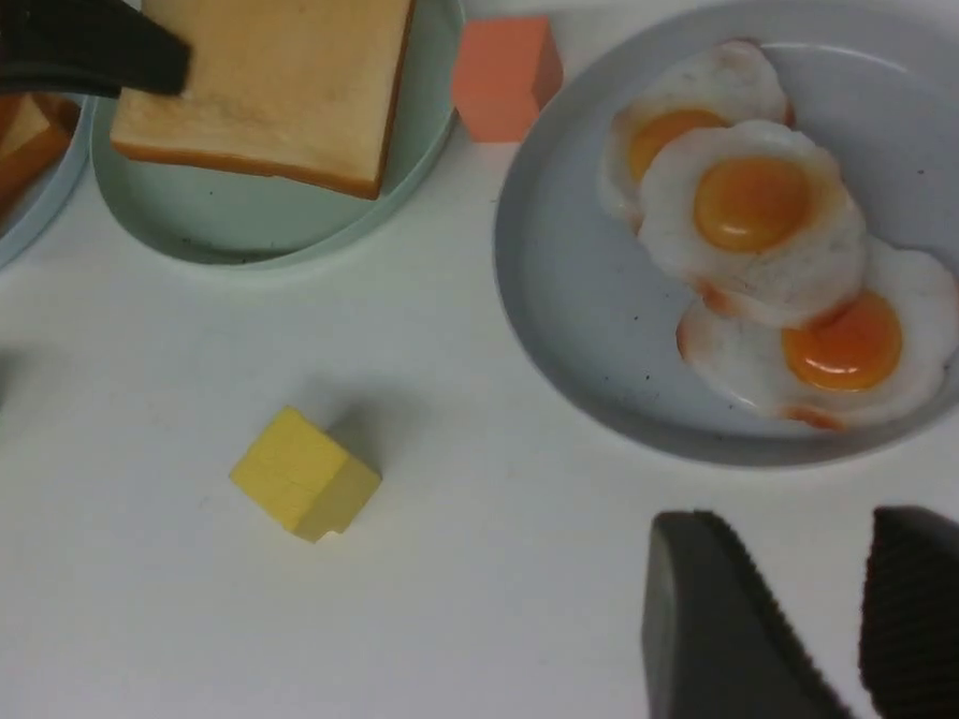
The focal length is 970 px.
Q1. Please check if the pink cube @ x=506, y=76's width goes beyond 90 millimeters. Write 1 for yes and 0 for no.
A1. 0

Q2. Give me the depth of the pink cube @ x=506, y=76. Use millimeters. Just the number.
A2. 384

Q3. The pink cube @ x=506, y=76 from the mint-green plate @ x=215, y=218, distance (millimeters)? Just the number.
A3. 150

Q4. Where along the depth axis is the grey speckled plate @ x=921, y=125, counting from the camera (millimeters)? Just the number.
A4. 354

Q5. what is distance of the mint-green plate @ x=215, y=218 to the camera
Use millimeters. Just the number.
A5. 449

